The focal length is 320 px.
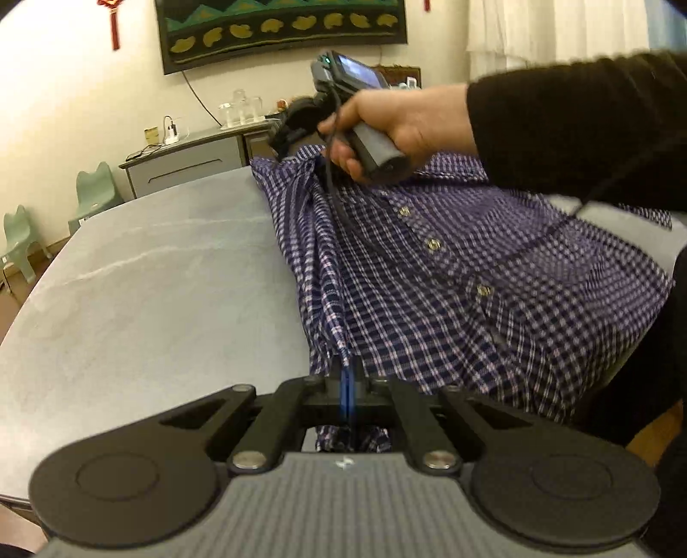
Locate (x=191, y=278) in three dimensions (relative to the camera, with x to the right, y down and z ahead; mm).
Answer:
(-189, -14, 361)

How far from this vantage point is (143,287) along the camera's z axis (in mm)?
355

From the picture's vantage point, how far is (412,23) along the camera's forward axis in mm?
1451

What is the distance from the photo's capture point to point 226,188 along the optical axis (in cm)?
58.1

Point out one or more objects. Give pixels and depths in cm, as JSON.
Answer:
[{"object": "grey sideboard", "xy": [188, 162], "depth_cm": 135.7}, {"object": "grey table", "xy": [149, 278], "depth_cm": 36.9}]

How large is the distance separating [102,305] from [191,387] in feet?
0.74

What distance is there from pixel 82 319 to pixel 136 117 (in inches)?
65.05

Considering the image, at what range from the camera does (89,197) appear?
1.38 meters

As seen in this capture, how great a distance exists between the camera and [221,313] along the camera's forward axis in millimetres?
308

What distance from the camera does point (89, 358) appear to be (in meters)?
0.27

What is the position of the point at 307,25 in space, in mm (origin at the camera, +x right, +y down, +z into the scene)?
(-208, -1439, 1287)

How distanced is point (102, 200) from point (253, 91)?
3.484 feet

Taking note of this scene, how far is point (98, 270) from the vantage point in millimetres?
404

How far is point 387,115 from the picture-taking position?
259 mm

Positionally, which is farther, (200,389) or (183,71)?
(183,71)

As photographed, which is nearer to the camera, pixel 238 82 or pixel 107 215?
pixel 107 215

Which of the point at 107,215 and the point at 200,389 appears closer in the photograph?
the point at 200,389

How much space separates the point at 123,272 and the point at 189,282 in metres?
0.14
